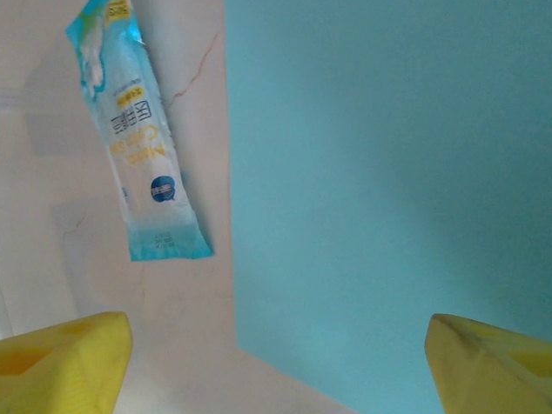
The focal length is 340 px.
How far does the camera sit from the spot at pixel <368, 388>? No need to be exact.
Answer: 15 cm
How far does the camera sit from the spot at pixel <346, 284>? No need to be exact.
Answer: 15 cm
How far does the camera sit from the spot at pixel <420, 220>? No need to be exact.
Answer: 13 cm
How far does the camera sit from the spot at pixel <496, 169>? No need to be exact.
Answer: 11 cm
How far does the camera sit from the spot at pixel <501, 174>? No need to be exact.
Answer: 11 cm
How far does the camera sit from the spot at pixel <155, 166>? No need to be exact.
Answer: 21 cm
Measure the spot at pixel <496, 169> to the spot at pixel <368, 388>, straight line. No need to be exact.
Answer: 11 cm
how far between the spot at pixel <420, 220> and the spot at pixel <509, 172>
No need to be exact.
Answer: 3 cm
